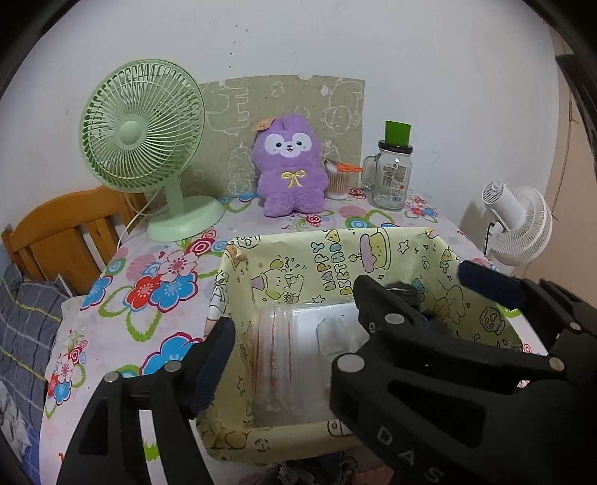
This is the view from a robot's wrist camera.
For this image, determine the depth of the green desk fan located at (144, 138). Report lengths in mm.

228

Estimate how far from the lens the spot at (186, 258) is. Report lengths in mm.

332

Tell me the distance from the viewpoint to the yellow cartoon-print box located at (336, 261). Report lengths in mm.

207

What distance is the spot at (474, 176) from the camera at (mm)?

573

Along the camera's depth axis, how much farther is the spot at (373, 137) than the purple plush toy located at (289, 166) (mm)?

95

